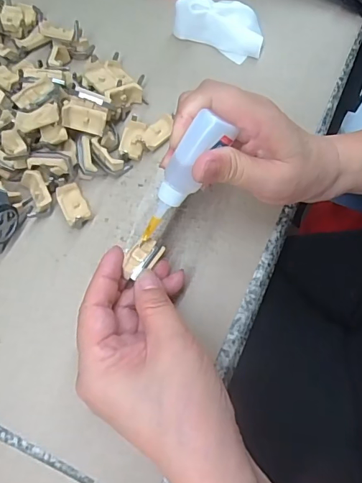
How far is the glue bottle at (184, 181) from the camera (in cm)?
25.6
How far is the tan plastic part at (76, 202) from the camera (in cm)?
31.3
